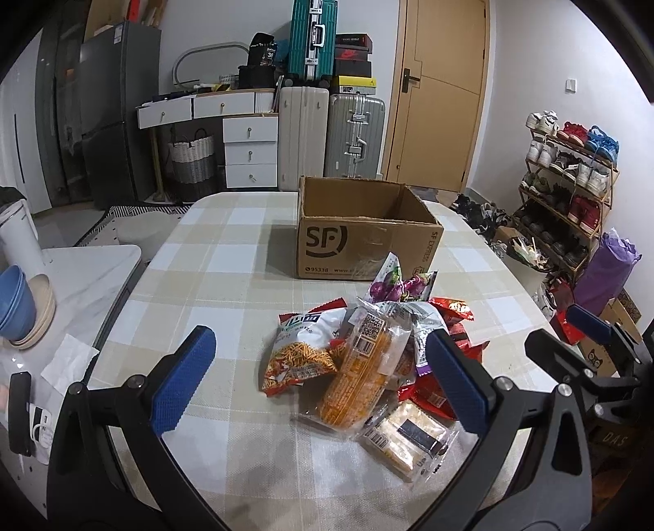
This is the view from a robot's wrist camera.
> For this image, is the camera closer to the spot at pixel [269, 355] or not, when compared with the spot at pixel [113, 263]? Write 1 for yes and 0 for no.
1
> Which one is closer to the lens, the spot at pixel [386, 462] or the spot at pixel [426, 198], in this image?
spot at pixel [386, 462]
> Looking at this photo, what's the depth of the spot at pixel [315, 224]? Report lengths in centimetres. Just the number.
33.8
> From where this photo was taken, how far away is the spot at pixel [127, 164]? Report lengths in centimetres. Just the number.
146.9
> depth of the spot at pixel [178, 215]
Report lengths in centimetres. Just the number.
155.5
